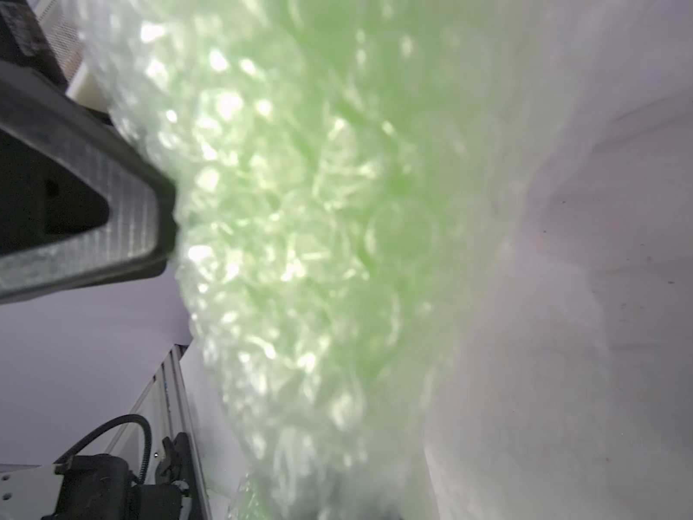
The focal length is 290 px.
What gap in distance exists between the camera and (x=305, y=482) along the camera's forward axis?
0.210ft

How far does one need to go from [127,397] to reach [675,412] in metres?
0.80

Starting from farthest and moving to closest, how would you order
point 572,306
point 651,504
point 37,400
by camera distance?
point 37,400
point 572,306
point 651,504

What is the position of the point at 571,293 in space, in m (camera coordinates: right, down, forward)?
(0.162, 0.022, 0.217)

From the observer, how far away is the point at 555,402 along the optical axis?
196 mm

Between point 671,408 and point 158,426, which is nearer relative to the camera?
point 671,408

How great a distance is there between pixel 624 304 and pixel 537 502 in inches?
5.06

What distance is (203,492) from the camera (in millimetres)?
371

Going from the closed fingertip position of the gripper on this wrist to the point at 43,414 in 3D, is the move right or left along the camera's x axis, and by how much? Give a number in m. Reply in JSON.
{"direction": "left", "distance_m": 0.558}

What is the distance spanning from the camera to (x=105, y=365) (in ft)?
1.81

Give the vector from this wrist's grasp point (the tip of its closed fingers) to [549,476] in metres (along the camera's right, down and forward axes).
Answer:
(0.126, 0.074, 0.088)

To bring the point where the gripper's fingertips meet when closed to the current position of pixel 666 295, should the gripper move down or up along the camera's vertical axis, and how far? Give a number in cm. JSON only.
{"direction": "up", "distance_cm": 2.8}

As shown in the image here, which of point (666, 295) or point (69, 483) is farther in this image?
point (69, 483)

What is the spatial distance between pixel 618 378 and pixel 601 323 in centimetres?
3.3

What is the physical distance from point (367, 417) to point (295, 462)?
0.02 meters

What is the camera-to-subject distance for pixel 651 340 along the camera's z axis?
18.2 cm

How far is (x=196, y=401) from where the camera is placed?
1.543ft

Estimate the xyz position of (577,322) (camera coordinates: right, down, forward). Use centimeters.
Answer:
(15.9, 4.0, 20.7)

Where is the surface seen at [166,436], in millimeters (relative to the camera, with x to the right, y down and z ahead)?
(-299, 272, 477)

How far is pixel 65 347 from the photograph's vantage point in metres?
0.50

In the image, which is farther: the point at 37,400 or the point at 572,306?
the point at 37,400

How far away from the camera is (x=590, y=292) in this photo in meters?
0.21

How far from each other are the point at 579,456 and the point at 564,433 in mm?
11

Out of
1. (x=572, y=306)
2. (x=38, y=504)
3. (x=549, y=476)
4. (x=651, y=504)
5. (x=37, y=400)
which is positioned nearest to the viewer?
(x=651, y=504)

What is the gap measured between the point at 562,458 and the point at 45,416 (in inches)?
30.97

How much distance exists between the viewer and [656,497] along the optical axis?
0.515 ft

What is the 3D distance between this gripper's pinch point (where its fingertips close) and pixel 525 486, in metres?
0.17
